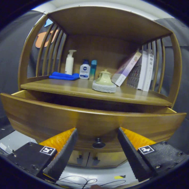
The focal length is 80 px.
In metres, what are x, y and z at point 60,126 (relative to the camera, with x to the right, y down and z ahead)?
(-0.061, 0.066, 0.133)

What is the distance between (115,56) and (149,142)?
1.806 feet

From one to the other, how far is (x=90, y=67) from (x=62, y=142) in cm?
47.2

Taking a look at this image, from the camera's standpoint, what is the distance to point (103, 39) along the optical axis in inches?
17.51

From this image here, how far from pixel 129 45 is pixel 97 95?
1.699 feet

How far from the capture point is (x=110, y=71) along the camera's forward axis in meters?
0.520

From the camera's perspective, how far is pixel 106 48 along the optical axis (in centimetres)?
46.8

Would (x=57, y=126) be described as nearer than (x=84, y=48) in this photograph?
Yes

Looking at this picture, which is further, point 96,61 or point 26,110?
point 96,61

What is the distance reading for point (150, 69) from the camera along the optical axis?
13.23 inches

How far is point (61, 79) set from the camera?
0.381 m

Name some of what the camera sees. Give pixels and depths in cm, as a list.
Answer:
- blue-and-white bottle (84, 69): 47.8 cm
- wooden countertop (73, 89): 22.8 cm
- folded blue cloth (64, 75): 39.1 cm
- pale green lidded pot (104, 81): 23.7 cm
- white pump bottle (69, 63): 43.3 cm

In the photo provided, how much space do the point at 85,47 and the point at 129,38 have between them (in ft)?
0.995

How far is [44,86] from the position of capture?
0.211 meters

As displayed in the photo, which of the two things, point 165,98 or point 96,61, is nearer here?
point 165,98

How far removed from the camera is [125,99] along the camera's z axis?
20.4 cm

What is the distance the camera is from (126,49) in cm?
46.2

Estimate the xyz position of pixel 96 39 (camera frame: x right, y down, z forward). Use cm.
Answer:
(1.2, -41.8, 44.7)
